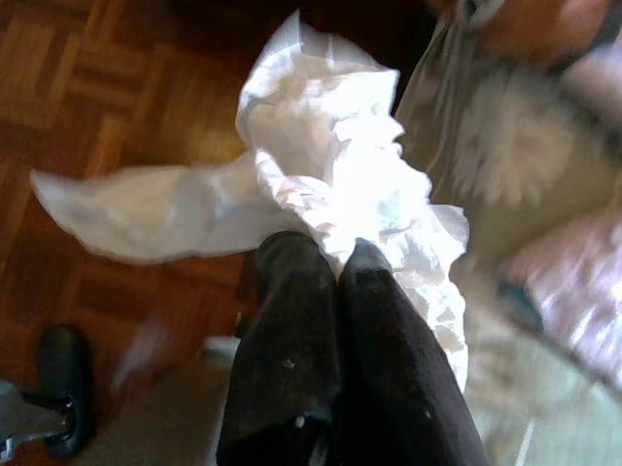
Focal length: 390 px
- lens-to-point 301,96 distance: 5 inches.
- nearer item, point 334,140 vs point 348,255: Point 348,255.
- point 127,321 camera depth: 26 inches.
